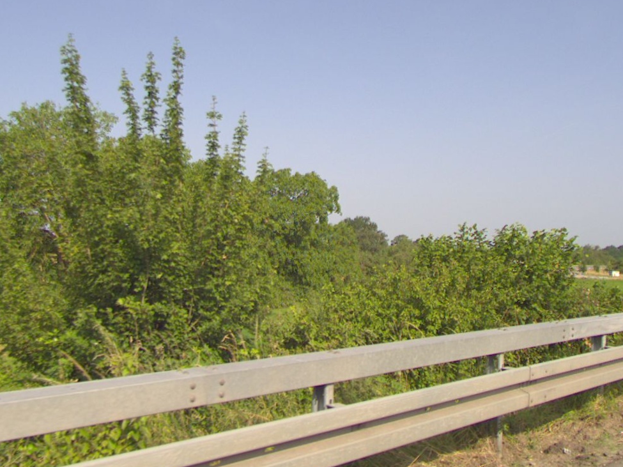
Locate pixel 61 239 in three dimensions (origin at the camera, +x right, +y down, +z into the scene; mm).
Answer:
(-2938, 61, 7241)

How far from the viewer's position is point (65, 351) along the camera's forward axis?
6.74m

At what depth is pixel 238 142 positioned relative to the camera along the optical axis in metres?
7.49

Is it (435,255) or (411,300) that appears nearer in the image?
(411,300)

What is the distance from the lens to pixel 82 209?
6.86 meters

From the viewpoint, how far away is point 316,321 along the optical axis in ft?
29.0

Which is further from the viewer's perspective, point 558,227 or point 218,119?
point 558,227

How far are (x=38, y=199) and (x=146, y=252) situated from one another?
1.89 meters

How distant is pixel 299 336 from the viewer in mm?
8770

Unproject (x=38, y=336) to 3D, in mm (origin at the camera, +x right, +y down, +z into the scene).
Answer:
(-2854, 1039, 6408)

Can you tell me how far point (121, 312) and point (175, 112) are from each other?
2.20 metres

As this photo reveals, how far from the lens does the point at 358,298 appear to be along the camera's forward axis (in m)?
9.87

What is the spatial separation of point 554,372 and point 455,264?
2.81 m

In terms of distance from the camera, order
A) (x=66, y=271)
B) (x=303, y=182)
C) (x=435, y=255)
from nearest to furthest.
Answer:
(x=66, y=271) < (x=435, y=255) < (x=303, y=182)

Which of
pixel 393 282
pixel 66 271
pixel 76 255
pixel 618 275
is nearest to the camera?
pixel 76 255

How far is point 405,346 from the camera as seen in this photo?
31.6ft

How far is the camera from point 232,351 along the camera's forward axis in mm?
7609

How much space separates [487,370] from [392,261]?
244cm

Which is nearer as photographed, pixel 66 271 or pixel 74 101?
pixel 74 101

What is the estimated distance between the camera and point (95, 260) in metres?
6.95

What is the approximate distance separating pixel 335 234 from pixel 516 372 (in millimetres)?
67884

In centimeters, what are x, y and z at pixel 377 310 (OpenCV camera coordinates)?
(104, 118, 1023)

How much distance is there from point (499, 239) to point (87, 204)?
9.27 metres
